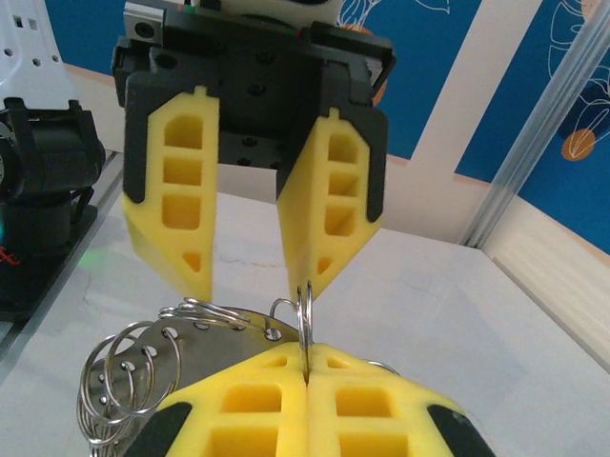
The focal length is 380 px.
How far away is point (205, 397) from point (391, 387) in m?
0.03

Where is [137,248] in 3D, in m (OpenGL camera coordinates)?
(-0.049, -0.006, -0.110)

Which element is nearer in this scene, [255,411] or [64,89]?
[255,411]

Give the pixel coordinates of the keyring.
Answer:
(305, 309)

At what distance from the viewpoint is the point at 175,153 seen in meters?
0.10

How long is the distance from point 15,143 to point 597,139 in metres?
0.83

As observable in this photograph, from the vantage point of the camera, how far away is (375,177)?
126mm

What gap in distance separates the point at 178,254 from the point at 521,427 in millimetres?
428

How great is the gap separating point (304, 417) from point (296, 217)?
0.08 meters

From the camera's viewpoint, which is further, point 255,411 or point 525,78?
point 525,78

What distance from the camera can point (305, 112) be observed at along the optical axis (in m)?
0.14

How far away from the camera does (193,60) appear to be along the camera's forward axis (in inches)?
4.61

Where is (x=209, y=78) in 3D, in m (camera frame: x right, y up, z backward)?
(-0.029, 0.046, -0.115)

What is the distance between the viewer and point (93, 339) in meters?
0.31

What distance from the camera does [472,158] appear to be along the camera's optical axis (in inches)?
30.31

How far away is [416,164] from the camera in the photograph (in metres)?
0.75

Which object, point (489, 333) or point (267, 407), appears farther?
point (489, 333)

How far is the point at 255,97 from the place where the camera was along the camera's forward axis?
14.0cm
